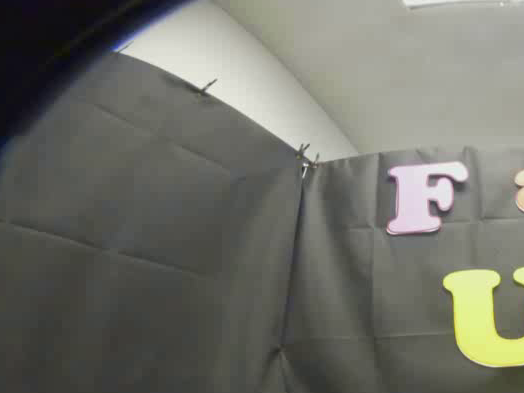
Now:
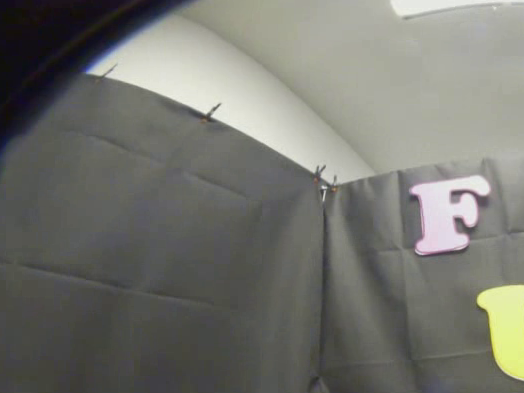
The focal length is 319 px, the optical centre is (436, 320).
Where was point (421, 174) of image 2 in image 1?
[402, 157]
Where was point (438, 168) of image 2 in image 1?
[419, 152]
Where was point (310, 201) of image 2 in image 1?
[290, 176]
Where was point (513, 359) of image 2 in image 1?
[474, 343]
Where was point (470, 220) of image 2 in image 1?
[444, 204]
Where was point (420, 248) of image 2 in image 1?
[392, 227]
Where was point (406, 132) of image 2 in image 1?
[398, 117]
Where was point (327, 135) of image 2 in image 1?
[316, 115]
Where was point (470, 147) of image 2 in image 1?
[455, 136]
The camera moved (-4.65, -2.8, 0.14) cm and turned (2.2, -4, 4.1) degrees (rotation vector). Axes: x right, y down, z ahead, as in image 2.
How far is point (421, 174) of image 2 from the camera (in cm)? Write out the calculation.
In image 1: (402, 157)
Lens distortion: too large to triangulate
Depth by eye ~ 124.1 cm
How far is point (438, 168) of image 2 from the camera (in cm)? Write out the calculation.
In image 1: (419, 152)
Lens distortion: too large to triangulate
Depth by eye ~ 123.6 cm
